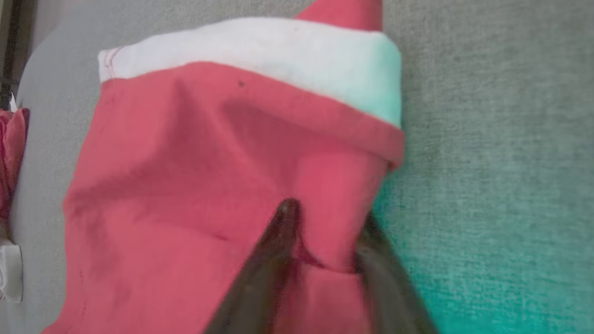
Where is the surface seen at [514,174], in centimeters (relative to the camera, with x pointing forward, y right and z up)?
(7.3, 6.3, -0.2)

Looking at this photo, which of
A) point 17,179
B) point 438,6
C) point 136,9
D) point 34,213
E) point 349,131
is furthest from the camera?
point 17,179

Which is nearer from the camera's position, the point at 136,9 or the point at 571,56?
the point at 571,56

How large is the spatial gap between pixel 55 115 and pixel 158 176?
25.6cm

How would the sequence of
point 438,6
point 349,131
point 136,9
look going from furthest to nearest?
point 136,9 > point 438,6 > point 349,131

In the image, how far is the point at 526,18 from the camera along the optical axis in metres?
0.076

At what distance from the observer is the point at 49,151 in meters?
0.276

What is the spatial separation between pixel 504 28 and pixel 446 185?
0.051 meters

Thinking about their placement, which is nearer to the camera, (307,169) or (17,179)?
(307,169)

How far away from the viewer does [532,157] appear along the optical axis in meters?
0.071

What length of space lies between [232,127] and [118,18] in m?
0.215

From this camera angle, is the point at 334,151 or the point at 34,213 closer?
the point at 334,151

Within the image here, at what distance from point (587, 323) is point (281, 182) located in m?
0.093

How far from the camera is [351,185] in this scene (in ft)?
0.225

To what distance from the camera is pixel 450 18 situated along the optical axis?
0.088 metres

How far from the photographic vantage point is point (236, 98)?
0.247 feet

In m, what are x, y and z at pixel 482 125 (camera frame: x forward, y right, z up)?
(0.079, 0.056, 0.013)

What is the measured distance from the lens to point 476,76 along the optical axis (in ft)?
0.267

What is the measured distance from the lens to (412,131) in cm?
8.9

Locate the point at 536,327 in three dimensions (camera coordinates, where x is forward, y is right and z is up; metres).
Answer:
(0.065, 0.066, -0.044)

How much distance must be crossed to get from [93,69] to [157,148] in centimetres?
19.6

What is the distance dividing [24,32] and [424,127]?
94.95 inches

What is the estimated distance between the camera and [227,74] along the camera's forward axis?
76 mm
